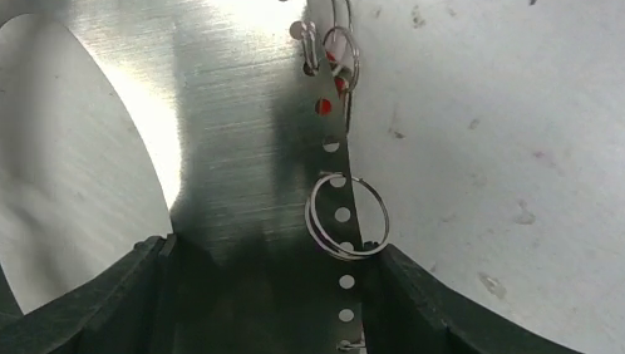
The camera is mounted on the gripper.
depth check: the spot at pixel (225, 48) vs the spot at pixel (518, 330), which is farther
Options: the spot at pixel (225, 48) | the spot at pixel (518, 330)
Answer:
the spot at pixel (225, 48)
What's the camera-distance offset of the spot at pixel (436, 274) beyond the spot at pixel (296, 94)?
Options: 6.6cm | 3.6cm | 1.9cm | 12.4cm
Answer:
3.6cm
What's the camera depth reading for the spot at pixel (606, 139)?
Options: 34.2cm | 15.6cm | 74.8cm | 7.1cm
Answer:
15.6cm
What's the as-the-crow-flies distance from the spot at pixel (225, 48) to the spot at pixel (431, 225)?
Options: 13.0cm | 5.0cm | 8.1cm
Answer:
8.1cm
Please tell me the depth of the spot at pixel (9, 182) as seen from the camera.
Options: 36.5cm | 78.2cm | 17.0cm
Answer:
17.0cm
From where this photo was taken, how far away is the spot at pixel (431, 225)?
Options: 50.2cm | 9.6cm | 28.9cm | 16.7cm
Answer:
16.7cm
